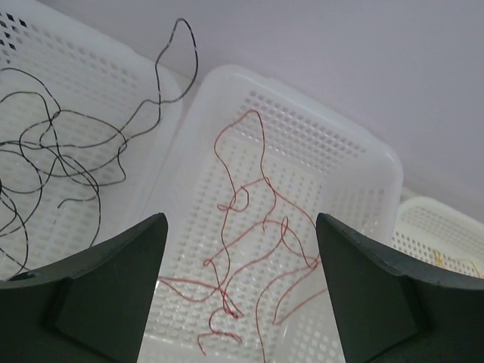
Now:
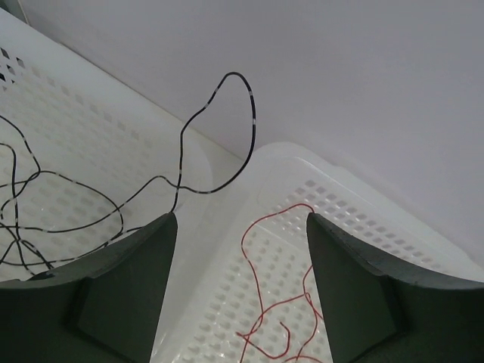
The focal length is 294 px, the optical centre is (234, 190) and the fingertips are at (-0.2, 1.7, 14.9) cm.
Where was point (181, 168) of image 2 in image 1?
[159, 90]
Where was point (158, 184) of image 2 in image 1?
[146, 107]
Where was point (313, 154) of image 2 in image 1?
[249, 70]
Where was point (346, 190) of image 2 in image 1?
[278, 95]
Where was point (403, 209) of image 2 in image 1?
[323, 105]
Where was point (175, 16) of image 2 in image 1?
out of view
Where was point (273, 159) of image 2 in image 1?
[220, 77]
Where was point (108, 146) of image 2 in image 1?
[105, 84]
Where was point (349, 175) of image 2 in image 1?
[277, 82]
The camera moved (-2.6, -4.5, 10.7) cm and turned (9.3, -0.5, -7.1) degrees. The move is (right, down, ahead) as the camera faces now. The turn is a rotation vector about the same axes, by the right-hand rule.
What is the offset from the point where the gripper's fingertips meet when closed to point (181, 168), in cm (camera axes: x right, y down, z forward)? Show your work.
In image 1: (159, 90)
Lens distortion: small
With the camera's turn undone = (159, 90) rotated by (-9.3, 0.5, 7.1) degrees = (174, 133)
Disparity in y = 133 − 168 = -35 px
Pixels from centre = 133 − 190 = -57 px
Depth = (focal length × move down − pixels from centre × move ahead) / disparity = (294 × (-4.5) − (-57) × 10.7) / (-35) = (-1323 − (-609.9)) / (-35) = -713.1 / (-35) = 20.4 cm
Right of the camera = (x − centre x) × depth / focal length = (181 − 234) × 20.4 / 294 = -3.7 cm
Down from the camera = (y − centre y) × depth / focal length = (168 − 190) × 20.4 / 294 = -1.5 cm
Offset = (right, down, depth) − fingertips = (-3.7, -1.5, 20.4) − (-0.2, 1.7, 14.9) = (-3.5, -3.2, 5.5) cm
Is that point where the fingertips would close? no
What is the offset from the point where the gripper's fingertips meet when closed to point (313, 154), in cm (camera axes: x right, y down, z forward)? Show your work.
In image 1: (249, 70)
Lens distortion: small
With the camera's turn undone = (249, 70) rotated by (-9.3, 0.5, 7.1) degrees = (262, 125)
Disparity in x = 262 − 313 = -51 px
Pixels from centre = 262 − 234 = 28 px
Depth = (focal length × move right − pixels from centre × move ahead) / disparity = (294 × (-2.6) − 28 × 10.7) / (-51) = (-764.4 − 299.6) / (-51) = -1064 / (-51) = 20.9 cm
Right of the camera = (x − centre x) × depth / focal length = (313 − 234) × 20.9 / 294 = 5.6 cm
Down from the camera = (y − centre y) × depth / focal length = (154 − 190) × 20.9 / 294 = -2.6 cm
Offset = (right, down, depth) − fingertips = (5.6, -2.6, 20.9) − (-0.2, 1.7, 14.9) = (5.8, -4.3, 6.0) cm
Is that point where the fingertips would close? no
